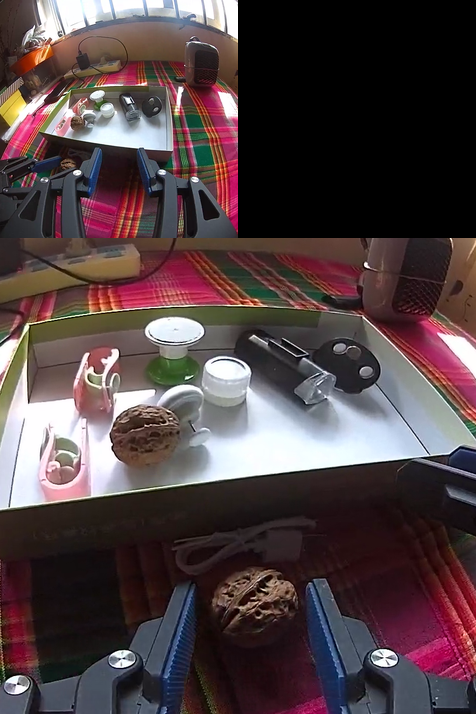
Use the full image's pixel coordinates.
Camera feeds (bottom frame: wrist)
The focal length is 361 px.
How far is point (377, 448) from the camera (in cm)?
20.2
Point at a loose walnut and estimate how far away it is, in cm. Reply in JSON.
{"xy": [254, 613], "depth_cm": 10.9}
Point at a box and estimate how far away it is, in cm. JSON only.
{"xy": [193, 509], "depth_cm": 13.0}
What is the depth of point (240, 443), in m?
0.185
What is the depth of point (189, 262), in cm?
38.1
